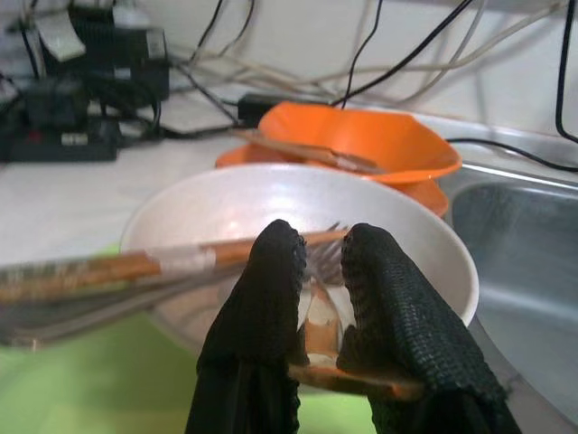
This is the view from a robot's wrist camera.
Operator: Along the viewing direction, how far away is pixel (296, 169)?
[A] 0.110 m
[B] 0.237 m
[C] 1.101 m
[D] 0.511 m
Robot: B
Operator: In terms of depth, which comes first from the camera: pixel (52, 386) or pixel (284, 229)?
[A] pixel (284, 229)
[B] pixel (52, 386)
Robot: A
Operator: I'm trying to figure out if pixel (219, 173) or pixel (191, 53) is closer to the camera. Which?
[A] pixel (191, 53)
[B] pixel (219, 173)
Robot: B
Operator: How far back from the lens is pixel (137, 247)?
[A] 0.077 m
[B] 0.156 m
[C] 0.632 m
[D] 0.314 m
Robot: B
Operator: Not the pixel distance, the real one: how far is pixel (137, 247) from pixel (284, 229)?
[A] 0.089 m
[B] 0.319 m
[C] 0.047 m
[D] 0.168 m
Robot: A
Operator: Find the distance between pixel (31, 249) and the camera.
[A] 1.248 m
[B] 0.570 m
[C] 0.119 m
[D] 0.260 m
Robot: D
